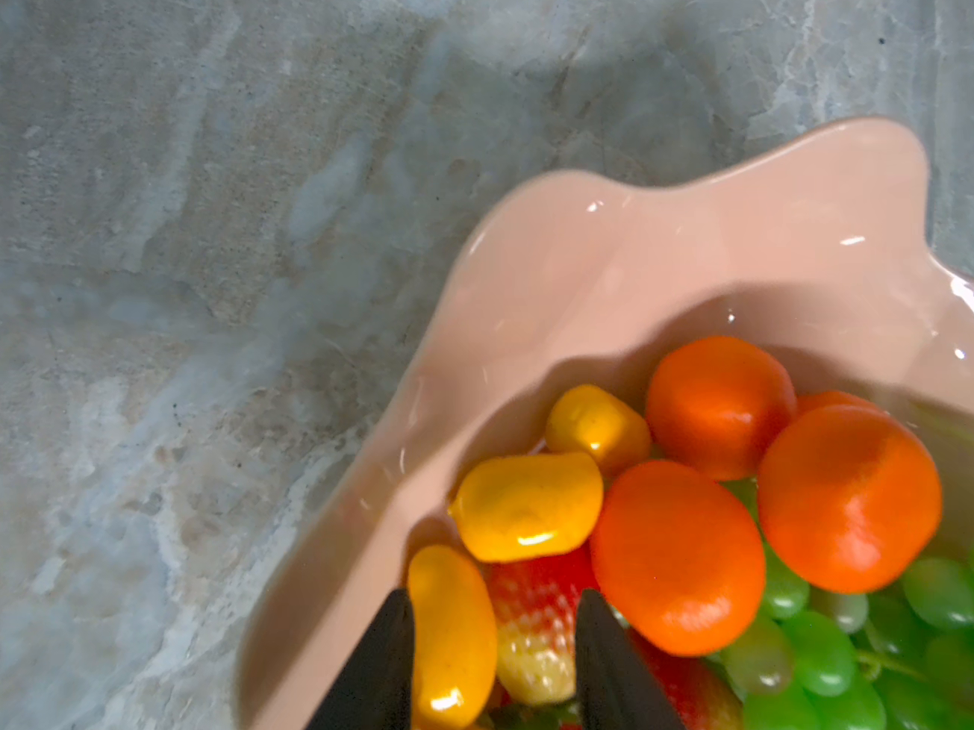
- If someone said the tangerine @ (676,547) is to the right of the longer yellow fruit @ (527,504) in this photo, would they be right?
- yes
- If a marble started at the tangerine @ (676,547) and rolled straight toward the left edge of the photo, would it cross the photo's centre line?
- yes
